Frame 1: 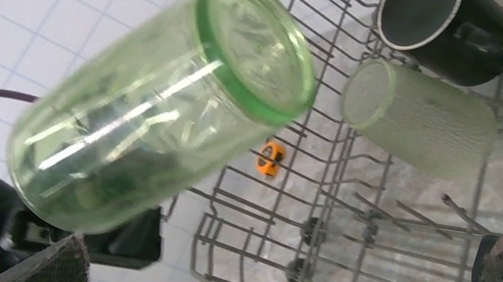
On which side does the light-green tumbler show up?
left
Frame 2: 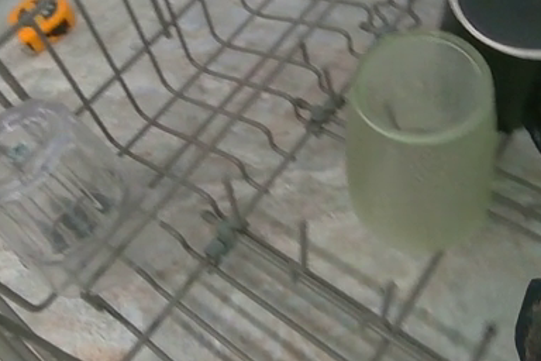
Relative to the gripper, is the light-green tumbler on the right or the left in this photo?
right
